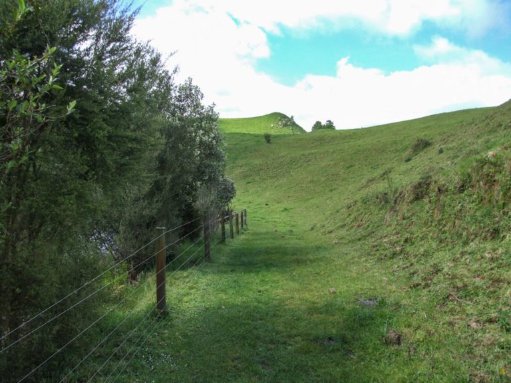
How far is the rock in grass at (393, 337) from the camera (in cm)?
580.9
